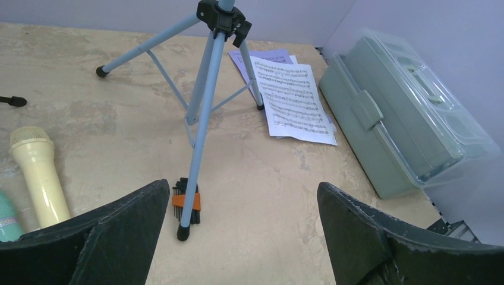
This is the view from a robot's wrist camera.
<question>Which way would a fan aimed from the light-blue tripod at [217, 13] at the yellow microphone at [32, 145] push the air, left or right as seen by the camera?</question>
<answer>left</answer>
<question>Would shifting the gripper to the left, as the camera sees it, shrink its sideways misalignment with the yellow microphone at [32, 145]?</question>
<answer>yes</answer>
